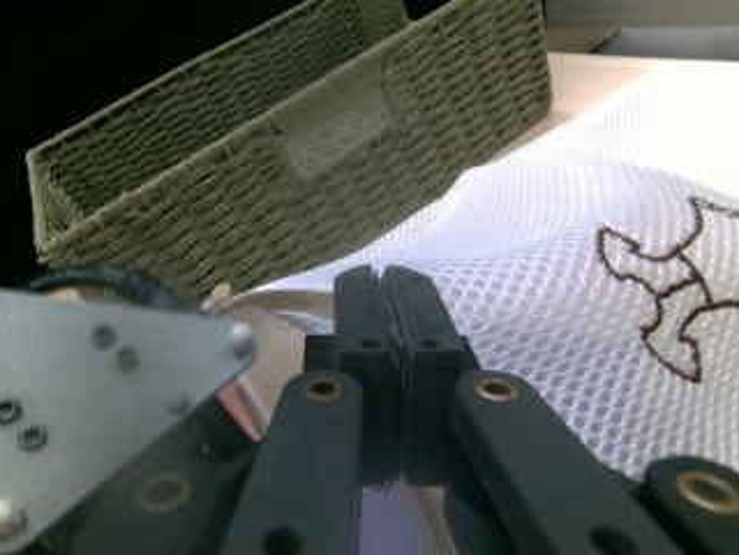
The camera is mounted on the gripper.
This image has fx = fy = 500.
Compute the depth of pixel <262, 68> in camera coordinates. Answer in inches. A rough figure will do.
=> about 20 in
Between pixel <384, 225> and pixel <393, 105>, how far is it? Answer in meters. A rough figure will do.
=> about 0.08 m
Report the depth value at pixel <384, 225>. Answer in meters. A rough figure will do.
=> about 0.37 m
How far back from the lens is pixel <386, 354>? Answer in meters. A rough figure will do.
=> about 0.08 m
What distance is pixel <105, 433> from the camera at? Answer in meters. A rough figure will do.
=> about 0.09 m
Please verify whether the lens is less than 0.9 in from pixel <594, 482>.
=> no
